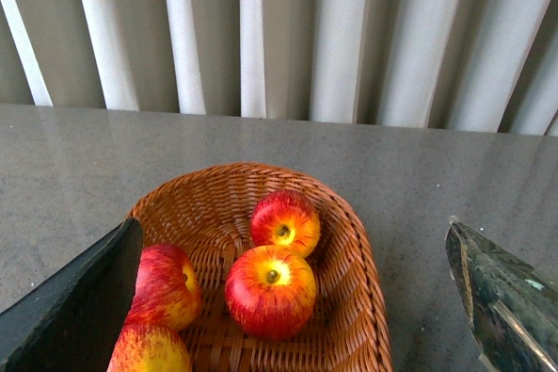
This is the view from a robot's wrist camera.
In the pointing direction, the distance still to close between the jaws and the apple basket at pixel (199,212) is 0.257 m.
The left-right offset of the apple basket at pixel (199,212) with respect to the end effector is 0.073 m left.
